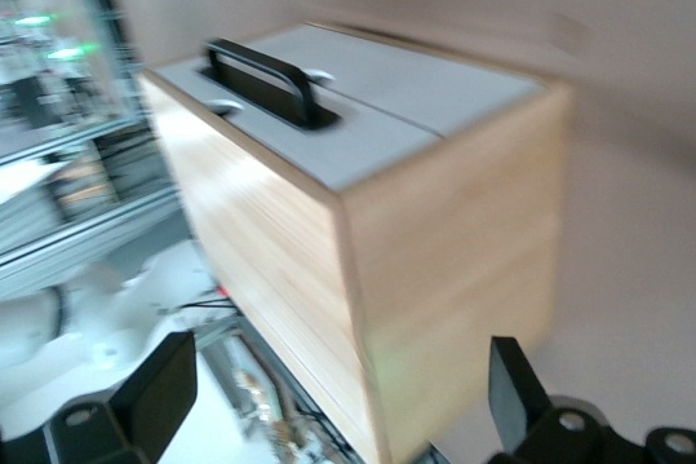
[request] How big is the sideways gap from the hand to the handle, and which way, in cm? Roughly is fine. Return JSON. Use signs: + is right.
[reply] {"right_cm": -4}
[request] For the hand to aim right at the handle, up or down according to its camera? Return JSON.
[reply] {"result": "up"}
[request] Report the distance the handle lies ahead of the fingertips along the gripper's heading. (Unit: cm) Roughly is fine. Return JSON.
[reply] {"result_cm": 18}
